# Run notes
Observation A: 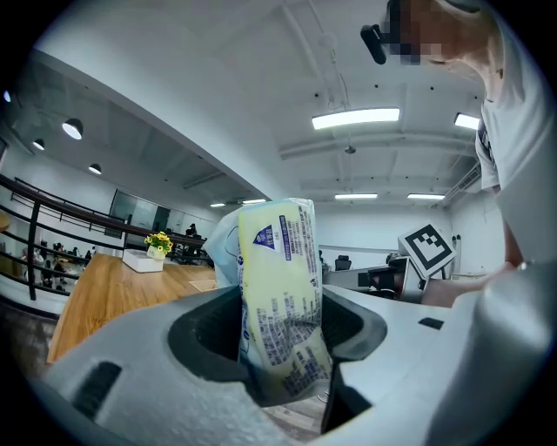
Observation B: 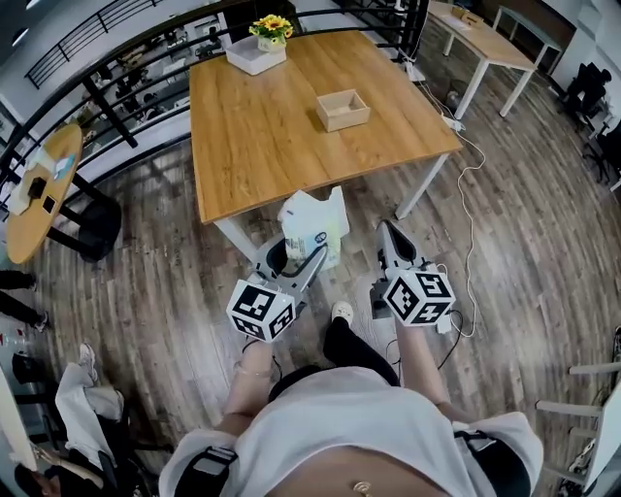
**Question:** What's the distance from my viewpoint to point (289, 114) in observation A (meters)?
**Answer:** 2.22 m

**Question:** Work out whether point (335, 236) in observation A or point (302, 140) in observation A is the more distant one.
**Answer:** Point (335, 236) in observation A

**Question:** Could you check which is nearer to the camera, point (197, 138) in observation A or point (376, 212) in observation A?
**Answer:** Point (197, 138) in observation A

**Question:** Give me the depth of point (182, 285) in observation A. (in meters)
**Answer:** 0.63 m

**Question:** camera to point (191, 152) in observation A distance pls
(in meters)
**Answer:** 3.51 m

